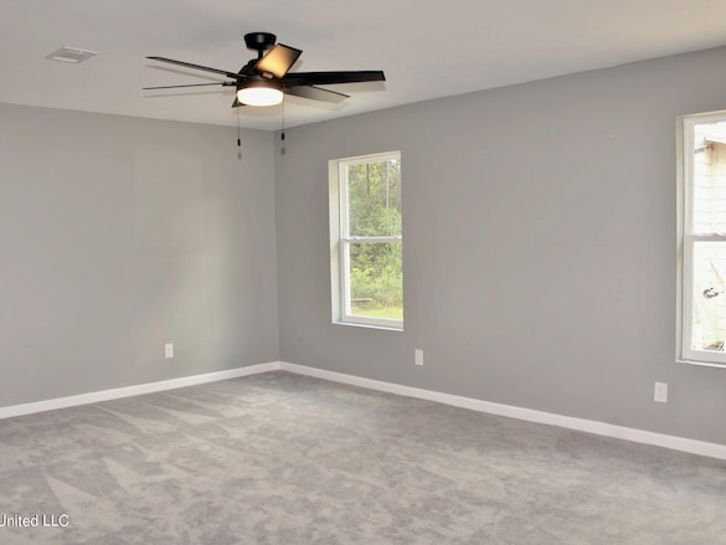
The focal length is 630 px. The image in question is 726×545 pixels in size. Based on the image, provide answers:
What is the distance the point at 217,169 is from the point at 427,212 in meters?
2.12

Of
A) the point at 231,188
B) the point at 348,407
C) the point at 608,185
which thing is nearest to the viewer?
the point at 608,185

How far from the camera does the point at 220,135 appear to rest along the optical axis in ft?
19.3

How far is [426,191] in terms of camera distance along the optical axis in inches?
198

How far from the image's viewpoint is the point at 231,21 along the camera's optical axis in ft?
9.95

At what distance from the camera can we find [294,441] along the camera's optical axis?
4.11m

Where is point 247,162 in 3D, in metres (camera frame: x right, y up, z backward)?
(-1.12, 1.07, -6.09)

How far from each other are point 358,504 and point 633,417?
1962 mm

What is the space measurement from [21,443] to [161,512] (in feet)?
5.26

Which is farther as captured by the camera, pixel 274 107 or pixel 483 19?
pixel 274 107

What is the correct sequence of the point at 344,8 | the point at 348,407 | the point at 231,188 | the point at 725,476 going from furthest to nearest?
the point at 231,188 → the point at 348,407 → the point at 725,476 → the point at 344,8

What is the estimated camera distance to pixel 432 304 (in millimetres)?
5057

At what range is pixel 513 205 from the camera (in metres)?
4.52

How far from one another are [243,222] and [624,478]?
404 cm

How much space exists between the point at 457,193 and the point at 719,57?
1.90 meters

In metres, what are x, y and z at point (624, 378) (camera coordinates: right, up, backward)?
(1.67, -0.67, -4.03)

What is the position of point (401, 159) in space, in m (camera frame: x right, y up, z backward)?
(0.32, 0.93, -5.18)

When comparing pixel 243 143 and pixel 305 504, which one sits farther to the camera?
pixel 243 143

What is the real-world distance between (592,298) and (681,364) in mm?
659

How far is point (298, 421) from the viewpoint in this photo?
454 centimetres

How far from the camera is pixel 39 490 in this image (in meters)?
3.35

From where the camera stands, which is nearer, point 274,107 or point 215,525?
point 215,525

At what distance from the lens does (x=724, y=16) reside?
10.1ft
